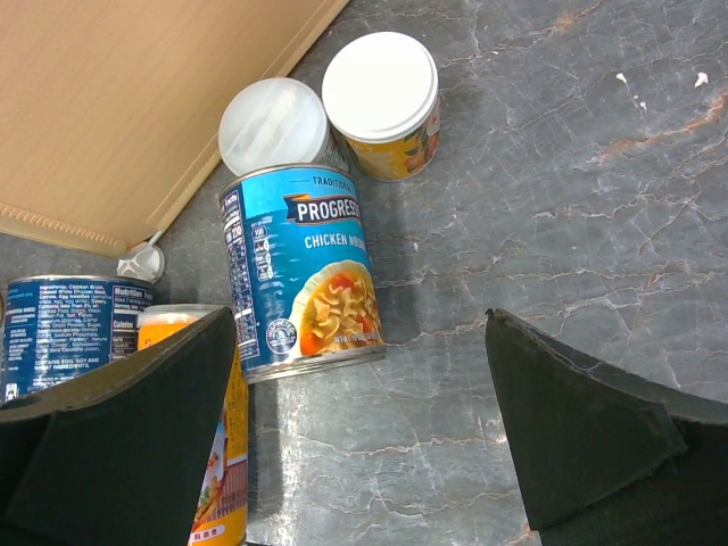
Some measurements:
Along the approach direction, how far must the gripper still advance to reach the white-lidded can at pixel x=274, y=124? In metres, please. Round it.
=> 0.15 metres
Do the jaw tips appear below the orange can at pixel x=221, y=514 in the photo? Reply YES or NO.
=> NO
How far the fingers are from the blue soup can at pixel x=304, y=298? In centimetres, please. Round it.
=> 8 centimetres
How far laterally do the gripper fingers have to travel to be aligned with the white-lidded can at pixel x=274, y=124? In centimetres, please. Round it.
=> left 5 centimetres
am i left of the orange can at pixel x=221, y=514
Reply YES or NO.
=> NO
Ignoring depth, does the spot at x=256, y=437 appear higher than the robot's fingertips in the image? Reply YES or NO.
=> NO
